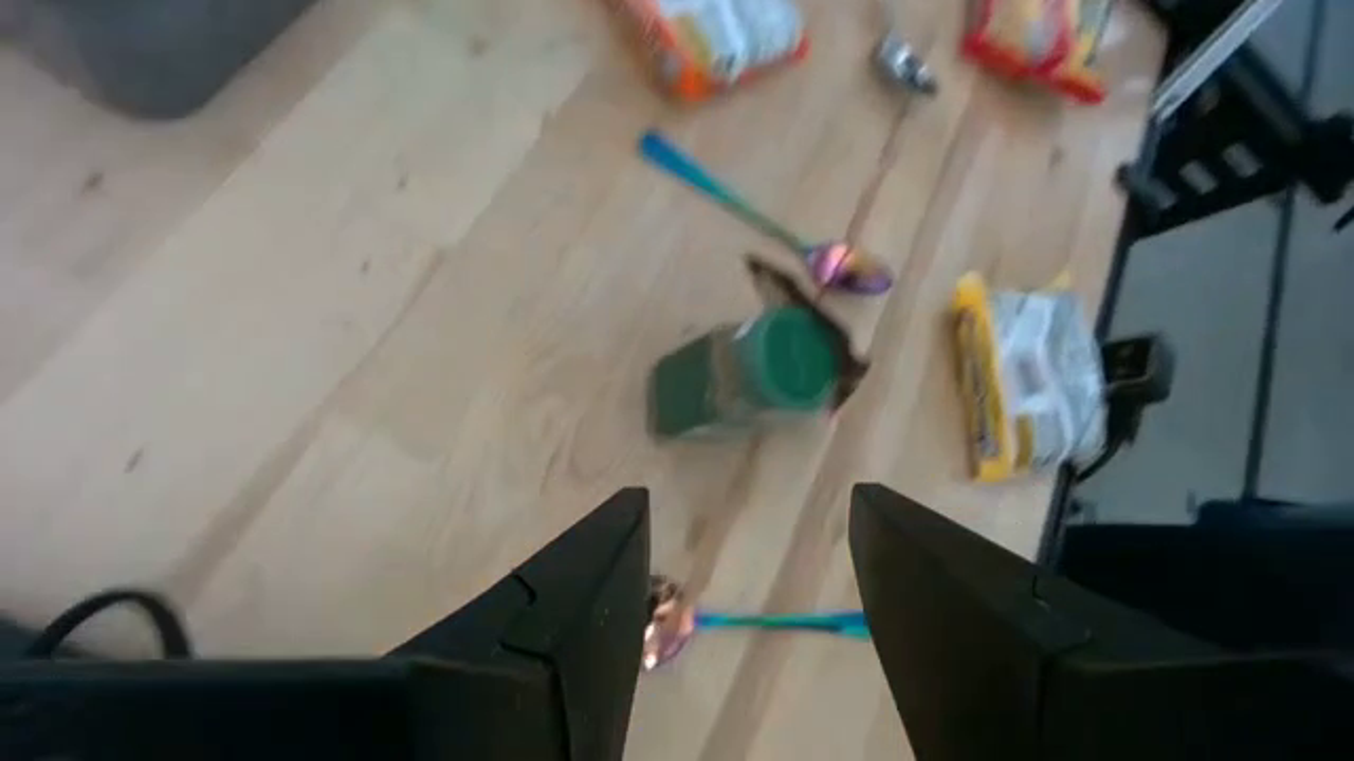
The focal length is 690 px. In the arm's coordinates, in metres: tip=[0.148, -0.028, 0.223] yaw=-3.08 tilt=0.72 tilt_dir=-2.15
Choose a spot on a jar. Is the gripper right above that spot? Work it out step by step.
Jar: at (739, 379)
Going straight down, the gripper lands at: (469, 524)
Error right in the image ~ 0.088 m
Error up in the image ~ 0.059 m
Image right, in the arm's axes = (cos(yaw), sin(yaw)) = (cos(-3.08), sin(-3.08)) = (-0.998, -0.062)
Image up, in the arm's axes = (-sin(yaw), cos(yaw)) = (0.062, -0.998)
Move = error right * image right + error up * image up = 0.088 * (-0.998, -0.062) + 0.059 * (0.062, -0.998) = (-0.084, -0.064) m
Target = tip + move = (0.148, -0.028) + (-0.084, -0.064) = (0.064, -0.092) m
Length of the move = sqrt((-0.084)**2 + (-0.064)**2) = 0.106 m
Lined up (within 0.02 m)? 0.106 >= 0.02, so no
